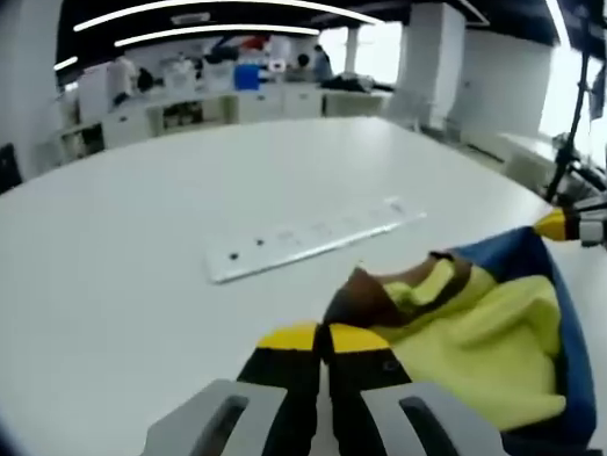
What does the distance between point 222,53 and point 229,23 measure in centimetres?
91.5

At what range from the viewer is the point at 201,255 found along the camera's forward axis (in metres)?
0.234

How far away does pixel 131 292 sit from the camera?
0.185 meters

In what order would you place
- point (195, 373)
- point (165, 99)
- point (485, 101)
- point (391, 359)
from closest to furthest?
point (391, 359)
point (195, 373)
point (165, 99)
point (485, 101)

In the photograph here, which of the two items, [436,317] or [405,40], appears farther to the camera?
[405,40]

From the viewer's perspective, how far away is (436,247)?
10.22 inches

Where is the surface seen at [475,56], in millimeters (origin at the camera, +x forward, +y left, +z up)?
(2779, -3014, 3065)

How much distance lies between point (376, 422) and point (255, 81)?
227.0 centimetres

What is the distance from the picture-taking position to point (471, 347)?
0.144m

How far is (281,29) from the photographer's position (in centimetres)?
453.0

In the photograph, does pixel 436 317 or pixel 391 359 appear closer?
pixel 391 359

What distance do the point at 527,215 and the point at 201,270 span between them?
556 millimetres

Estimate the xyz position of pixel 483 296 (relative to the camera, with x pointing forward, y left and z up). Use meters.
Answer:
(0.171, -0.159, -0.063)

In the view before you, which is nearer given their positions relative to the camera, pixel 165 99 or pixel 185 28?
pixel 165 99

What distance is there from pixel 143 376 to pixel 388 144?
666 millimetres

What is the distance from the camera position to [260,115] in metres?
1.877

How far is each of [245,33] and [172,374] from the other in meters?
6.418

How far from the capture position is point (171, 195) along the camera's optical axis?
330 millimetres

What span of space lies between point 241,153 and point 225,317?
1.221 feet

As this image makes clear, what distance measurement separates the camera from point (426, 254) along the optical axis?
25.0 centimetres

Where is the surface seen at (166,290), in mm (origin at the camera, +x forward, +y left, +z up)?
(194, 124, -57)

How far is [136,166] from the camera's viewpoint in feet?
1.401

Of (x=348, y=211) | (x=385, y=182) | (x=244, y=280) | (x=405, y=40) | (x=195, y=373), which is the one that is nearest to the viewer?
(x=195, y=373)
